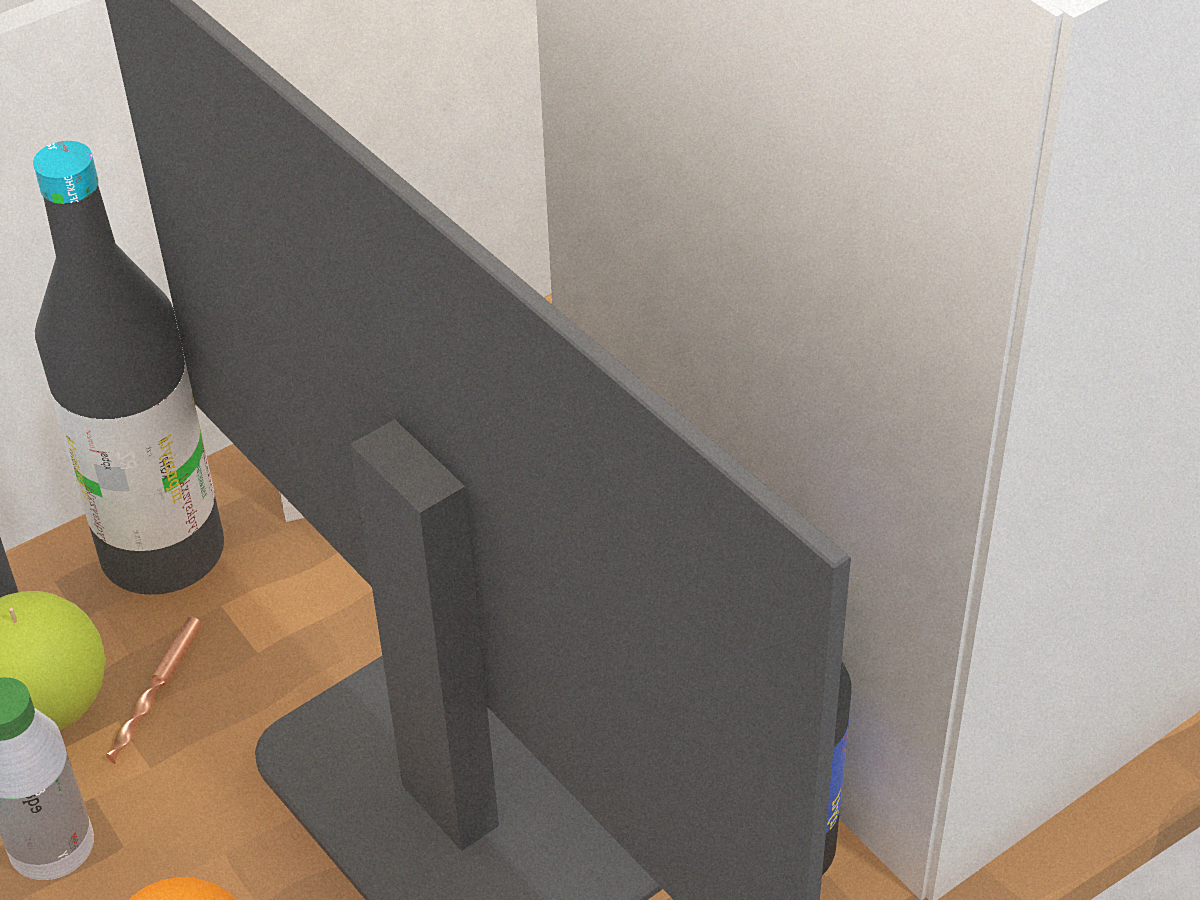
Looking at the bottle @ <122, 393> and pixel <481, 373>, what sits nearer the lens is pixel <481, 373>.
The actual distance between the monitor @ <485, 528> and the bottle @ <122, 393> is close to 29.3 cm.
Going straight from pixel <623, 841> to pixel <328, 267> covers 30.5 cm.
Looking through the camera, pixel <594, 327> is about 116.0 cm away.
